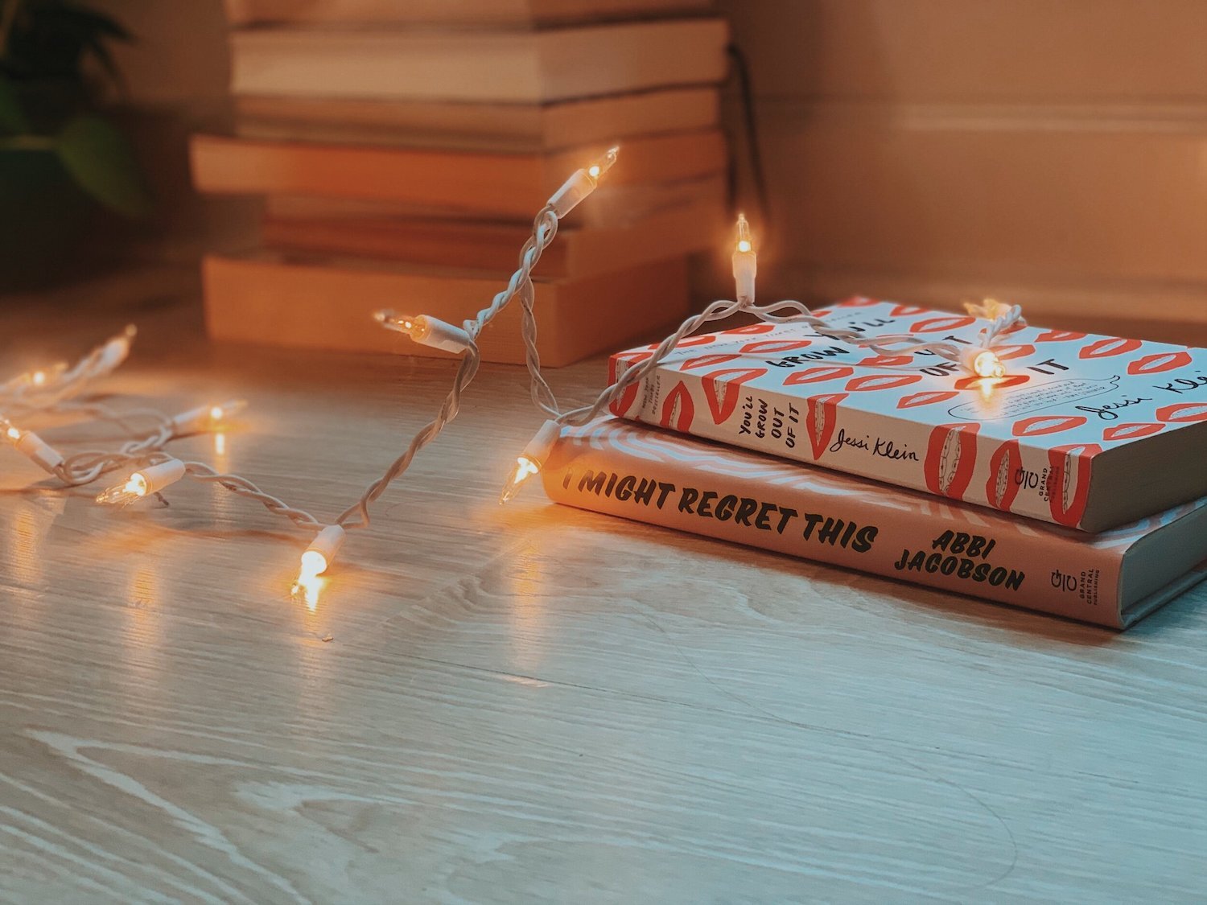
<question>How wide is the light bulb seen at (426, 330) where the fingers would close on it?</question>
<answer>0.3 in.</answer>
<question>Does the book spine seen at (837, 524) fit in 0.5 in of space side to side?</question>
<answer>No.</answer>
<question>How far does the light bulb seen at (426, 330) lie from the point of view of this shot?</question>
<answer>24.3 in.</answer>
